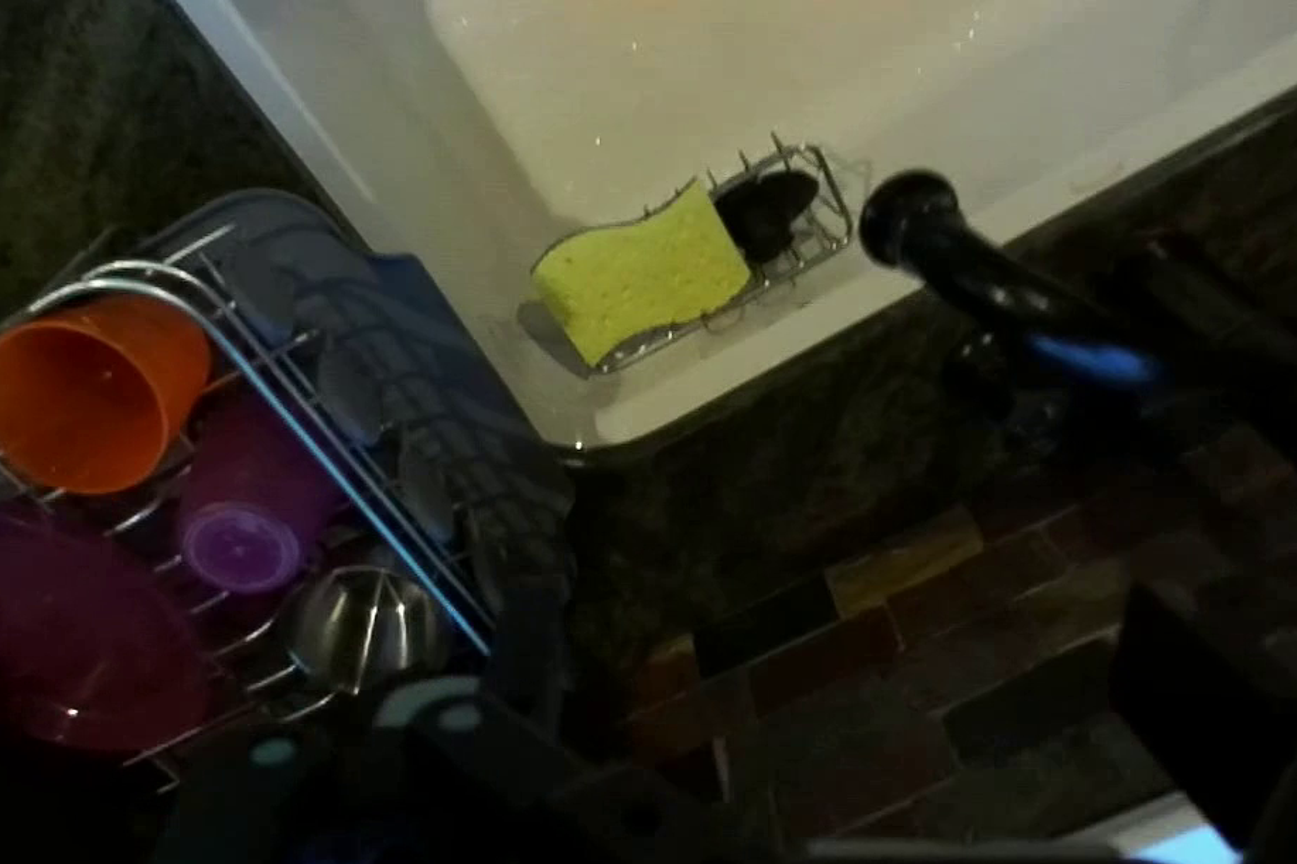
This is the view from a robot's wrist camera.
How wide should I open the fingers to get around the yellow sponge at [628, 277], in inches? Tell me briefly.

The yellow sponge at [628, 277] measures 2.6 in across.

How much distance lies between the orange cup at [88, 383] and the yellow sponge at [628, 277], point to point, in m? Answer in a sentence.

Taking depth into account, the orange cup at [88, 383] and the yellow sponge at [628, 277] are 0.295 m apart.

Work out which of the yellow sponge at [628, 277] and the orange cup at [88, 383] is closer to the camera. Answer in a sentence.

Of the two, the yellow sponge at [628, 277] and the orange cup at [88, 383], the one nearest the camera is the orange cup.

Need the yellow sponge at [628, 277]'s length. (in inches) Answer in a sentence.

Taking its longest dimension, the yellow sponge at [628, 277] measures about 4.5 in.

